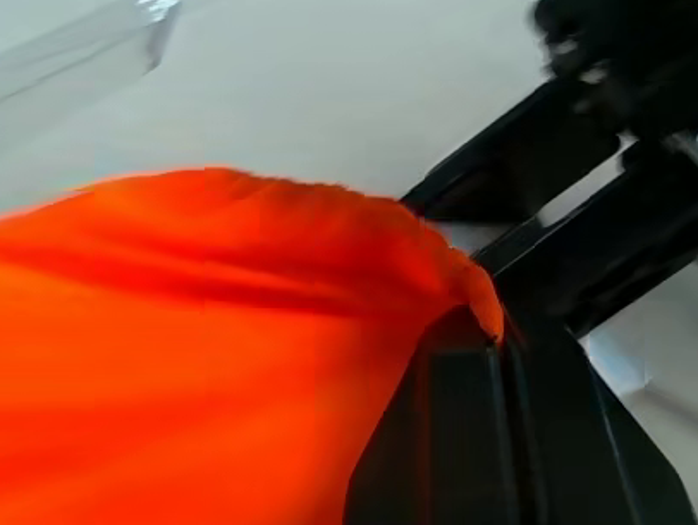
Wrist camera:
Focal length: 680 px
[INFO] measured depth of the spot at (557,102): 15.1 centimetres
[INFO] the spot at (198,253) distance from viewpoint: 13.3 centimetres
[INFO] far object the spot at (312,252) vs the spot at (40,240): The spot at (40,240)
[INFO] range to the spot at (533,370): 7.0 centimetres
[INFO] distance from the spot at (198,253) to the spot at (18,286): 4.6 centimetres
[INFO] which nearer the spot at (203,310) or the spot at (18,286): The spot at (203,310)
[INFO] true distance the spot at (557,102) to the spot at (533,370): 9.9 centimetres
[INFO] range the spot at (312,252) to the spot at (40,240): 6.5 centimetres
